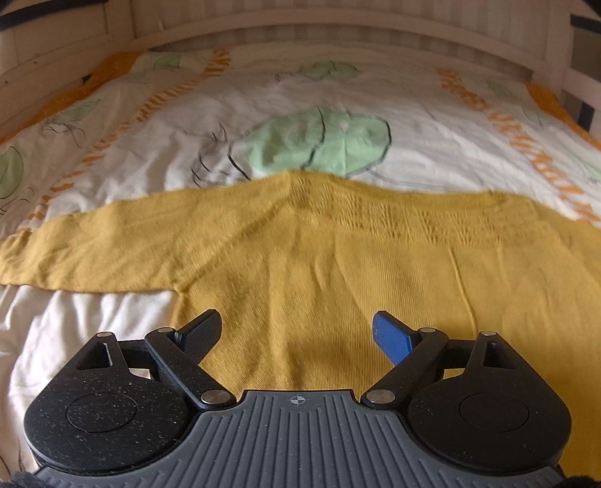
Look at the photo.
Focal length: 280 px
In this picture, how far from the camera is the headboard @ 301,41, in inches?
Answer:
About 33.2 inches
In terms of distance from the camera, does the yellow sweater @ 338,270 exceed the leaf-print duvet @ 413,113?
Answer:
No
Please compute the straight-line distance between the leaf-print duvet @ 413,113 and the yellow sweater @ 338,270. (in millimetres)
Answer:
About 411 millimetres
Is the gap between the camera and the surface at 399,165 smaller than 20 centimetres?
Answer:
No
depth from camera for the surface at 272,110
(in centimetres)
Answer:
About 48.7 centimetres
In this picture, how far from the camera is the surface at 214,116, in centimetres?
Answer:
About 47.8 centimetres
